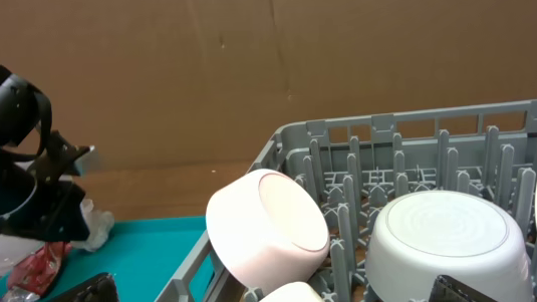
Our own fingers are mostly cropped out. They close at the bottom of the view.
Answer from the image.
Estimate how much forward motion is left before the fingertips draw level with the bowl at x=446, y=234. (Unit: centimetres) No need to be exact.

12 cm.

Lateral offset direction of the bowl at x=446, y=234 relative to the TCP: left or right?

Right.

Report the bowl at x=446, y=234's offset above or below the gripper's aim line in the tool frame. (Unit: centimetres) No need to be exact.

Down by 6 cm.

